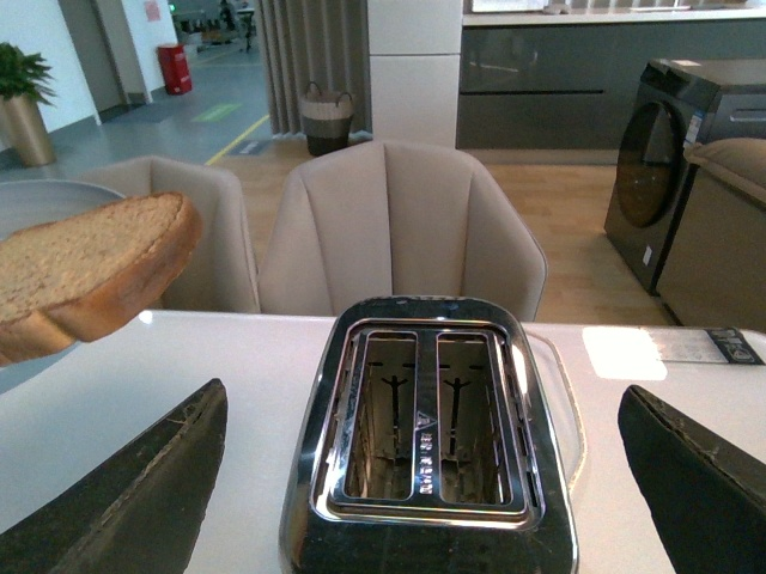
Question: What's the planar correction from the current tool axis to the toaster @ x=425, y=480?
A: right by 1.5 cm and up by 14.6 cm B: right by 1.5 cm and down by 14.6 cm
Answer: B

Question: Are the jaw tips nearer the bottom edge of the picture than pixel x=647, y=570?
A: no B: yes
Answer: A

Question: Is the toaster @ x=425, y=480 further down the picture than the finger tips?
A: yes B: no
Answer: A

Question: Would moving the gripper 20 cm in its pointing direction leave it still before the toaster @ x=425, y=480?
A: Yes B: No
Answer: B

